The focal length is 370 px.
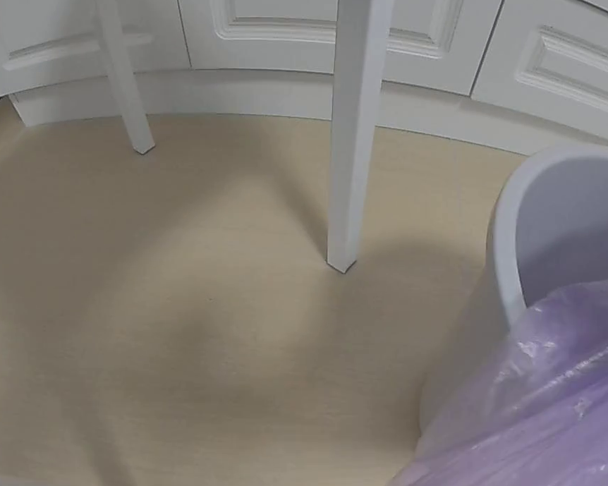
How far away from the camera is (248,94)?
1.895ft

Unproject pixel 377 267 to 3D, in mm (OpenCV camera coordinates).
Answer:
(84, 27, 416)

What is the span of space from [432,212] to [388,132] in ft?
0.571

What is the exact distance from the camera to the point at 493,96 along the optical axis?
482mm

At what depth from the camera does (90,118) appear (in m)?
0.645

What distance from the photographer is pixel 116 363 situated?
357mm

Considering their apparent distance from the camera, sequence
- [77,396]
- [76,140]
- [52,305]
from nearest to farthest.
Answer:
[77,396] → [52,305] → [76,140]

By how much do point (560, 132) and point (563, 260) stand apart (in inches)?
16.10

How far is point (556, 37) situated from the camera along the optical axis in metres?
0.391

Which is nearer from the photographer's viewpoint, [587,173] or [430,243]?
[587,173]

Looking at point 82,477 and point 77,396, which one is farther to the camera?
point 77,396

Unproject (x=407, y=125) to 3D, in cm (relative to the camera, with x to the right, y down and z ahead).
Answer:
(15.5, -19.0, 57.0)

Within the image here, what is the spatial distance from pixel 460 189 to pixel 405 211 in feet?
0.331

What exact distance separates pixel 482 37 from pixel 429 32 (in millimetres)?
67

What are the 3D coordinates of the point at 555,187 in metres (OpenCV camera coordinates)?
(0.138, -0.039, 0.180)

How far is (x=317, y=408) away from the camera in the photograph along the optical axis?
0.317 metres

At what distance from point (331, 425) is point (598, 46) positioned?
0.571 metres

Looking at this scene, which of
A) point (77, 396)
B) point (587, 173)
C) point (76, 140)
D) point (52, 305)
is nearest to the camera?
point (587, 173)

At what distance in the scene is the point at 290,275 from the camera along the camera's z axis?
413mm

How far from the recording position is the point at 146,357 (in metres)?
0.359

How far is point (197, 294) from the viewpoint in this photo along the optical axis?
403mm

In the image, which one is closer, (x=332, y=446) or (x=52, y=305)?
(x=332, y=446)

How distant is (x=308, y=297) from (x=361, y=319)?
2.46 inches
